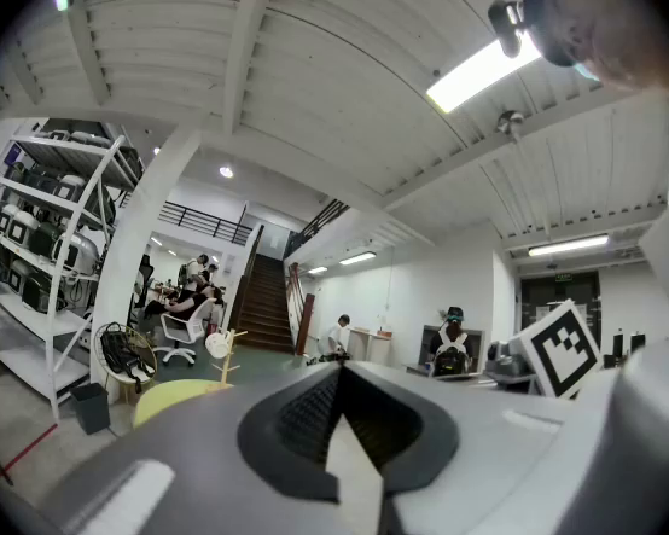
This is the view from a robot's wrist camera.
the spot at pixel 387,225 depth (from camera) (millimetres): 2872
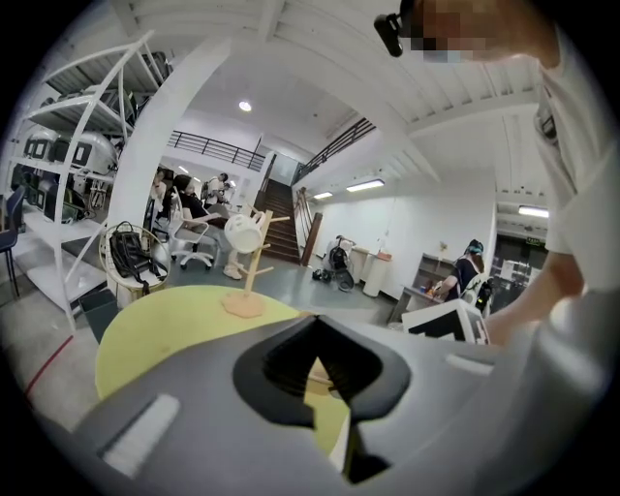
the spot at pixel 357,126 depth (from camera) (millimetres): 2614
